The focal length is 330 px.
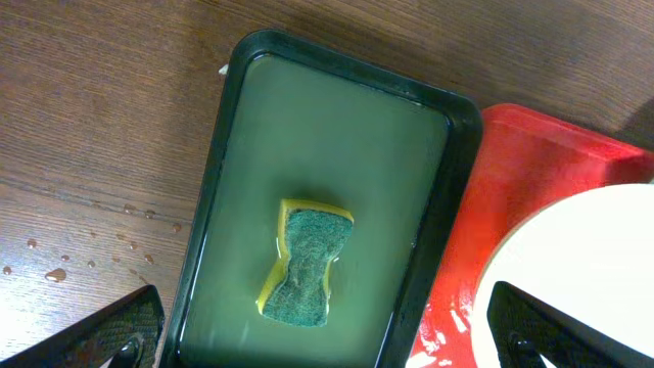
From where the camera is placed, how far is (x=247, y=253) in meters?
0.27

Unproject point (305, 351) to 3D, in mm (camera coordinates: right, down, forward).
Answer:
(-21, 147, 291)

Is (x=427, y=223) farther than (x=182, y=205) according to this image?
Yes

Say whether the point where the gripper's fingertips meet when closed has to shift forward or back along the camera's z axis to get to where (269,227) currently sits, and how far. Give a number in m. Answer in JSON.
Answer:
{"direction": "forward", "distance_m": 0.173}

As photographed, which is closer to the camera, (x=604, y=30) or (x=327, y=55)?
(x=327, y=55)

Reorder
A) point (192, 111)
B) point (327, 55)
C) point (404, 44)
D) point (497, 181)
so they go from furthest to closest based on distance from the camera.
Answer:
point (497, 181) > point (404, 44) > point (192, 111) > point (327, 55)

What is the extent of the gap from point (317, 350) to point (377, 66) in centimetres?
24.1

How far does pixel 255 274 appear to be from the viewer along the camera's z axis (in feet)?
0.89

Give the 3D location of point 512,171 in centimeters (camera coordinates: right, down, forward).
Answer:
(17.0, -1.3, 30.4)

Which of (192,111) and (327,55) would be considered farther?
(192,111)

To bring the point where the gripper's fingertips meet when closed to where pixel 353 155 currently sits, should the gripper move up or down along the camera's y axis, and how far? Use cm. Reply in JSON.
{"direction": "up", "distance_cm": 5.7}

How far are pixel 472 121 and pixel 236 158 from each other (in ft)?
0.60

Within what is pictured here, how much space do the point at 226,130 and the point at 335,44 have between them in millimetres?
108

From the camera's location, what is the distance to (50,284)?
246mm

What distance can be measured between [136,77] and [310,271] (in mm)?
191

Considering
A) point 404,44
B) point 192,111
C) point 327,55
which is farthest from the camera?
point 404,44

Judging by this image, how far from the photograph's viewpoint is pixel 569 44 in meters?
0.30

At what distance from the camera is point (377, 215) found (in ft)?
0.93

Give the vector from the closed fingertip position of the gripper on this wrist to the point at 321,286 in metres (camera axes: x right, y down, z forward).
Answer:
(-0.005, 0.046, 0.163)

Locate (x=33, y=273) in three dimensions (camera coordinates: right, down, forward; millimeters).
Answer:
(-218, 65, 242)

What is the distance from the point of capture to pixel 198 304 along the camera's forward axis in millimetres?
265

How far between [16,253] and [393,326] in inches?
11.81

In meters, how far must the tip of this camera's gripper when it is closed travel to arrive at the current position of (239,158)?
0.18

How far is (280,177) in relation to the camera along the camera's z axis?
0.26 m

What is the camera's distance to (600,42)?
30.5 centimetres

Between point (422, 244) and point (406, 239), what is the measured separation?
15 millimetres

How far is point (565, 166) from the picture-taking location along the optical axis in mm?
315
